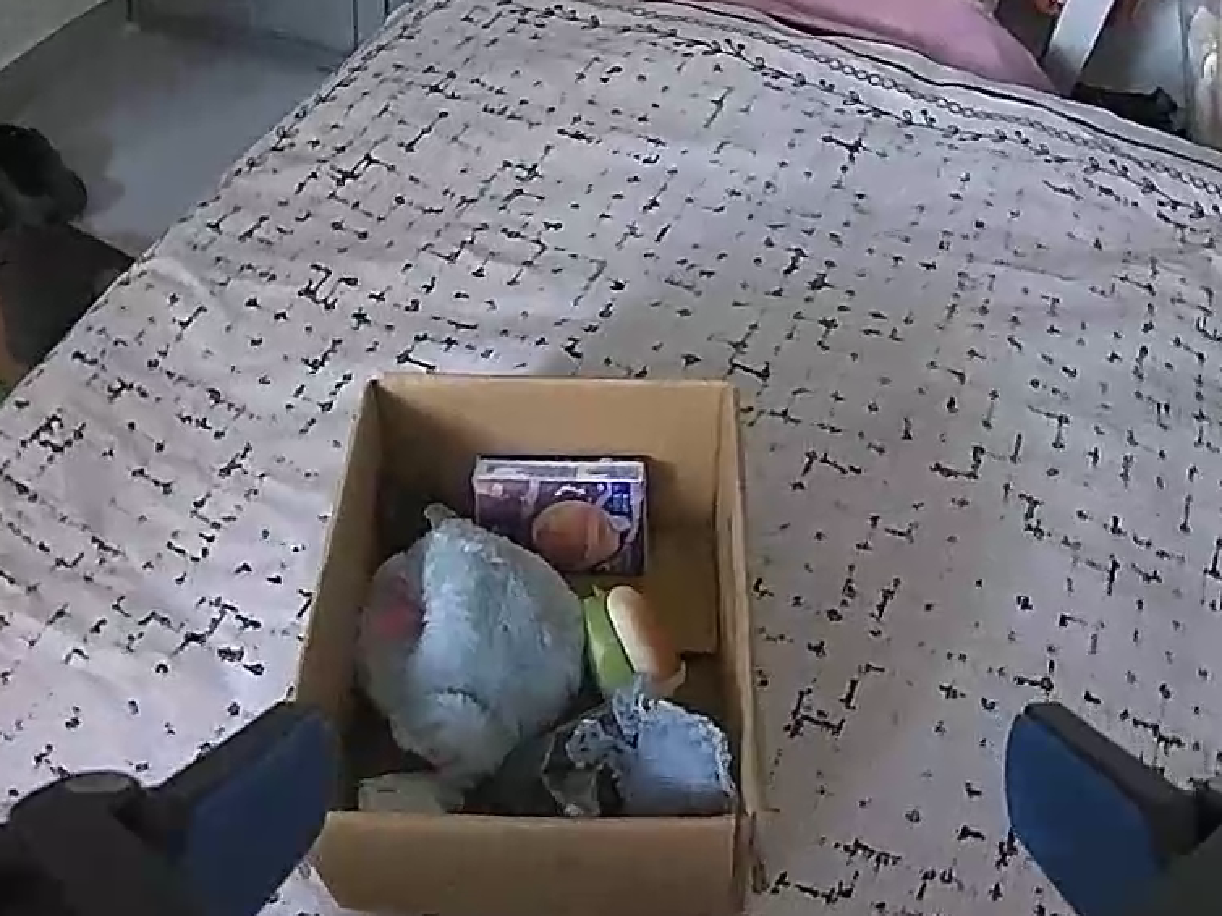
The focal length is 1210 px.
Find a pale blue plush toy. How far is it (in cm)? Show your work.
Position in the image: (473, 641)
Edge pixels: (383, 713), (549, 566)
Span in pixels = sqrt((549 - 383)^2 + (713 - 566)^2) = 222 px
True span: about 8.2 cm
Distance = focal length * true span / span in pixels = 1210 * 8.2 / 222 = 44.7 cm
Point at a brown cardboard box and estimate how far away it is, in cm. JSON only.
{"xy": [420, 437], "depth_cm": 49.9}
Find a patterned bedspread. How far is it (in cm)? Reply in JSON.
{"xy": [1085, 429], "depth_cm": 61.1}
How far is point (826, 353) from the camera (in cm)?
63.9
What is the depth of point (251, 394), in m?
0.589
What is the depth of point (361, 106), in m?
0.767
